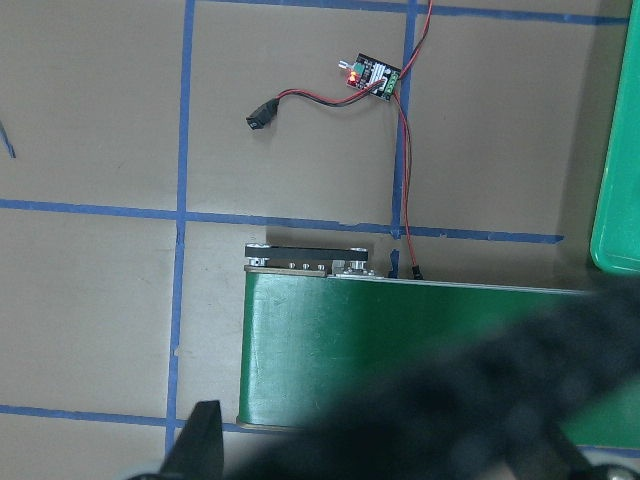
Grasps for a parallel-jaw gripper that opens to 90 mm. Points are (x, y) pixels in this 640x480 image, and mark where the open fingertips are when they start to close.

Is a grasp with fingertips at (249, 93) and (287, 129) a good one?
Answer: Yes

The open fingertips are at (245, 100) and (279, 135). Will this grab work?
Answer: Yes

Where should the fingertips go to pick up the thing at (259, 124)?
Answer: [[252, 103], [277, 127]]

